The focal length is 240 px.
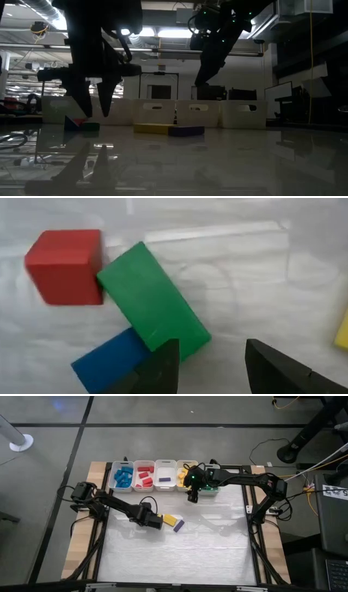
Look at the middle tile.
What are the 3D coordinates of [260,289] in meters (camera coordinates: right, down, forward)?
(0.048, -0.003, 0.134)

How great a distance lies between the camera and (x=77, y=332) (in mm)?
135

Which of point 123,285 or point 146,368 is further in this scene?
point 123,285

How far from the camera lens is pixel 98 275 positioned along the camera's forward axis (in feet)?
0.393

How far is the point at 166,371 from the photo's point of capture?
0.077 meters

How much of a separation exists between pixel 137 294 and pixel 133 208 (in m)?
0.050

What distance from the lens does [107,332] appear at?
0.442 ft

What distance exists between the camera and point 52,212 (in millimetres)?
136

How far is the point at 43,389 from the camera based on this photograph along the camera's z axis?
13.5 centimetres

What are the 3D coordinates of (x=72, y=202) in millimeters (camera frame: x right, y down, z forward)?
(-55, -51, 136)

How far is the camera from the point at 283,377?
0.220ft

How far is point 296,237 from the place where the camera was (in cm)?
13.4

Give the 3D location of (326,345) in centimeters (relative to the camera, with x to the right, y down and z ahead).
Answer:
(8.7, 2.8, 13.2)

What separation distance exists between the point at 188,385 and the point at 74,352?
0.216ft

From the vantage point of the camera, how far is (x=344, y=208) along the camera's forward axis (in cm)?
13.4

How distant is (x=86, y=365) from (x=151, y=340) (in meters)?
0.036

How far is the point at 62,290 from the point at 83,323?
2.1 cm

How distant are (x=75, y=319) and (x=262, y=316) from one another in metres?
0.104

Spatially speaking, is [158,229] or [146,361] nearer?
[146,361]

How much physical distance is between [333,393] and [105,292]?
113 mm
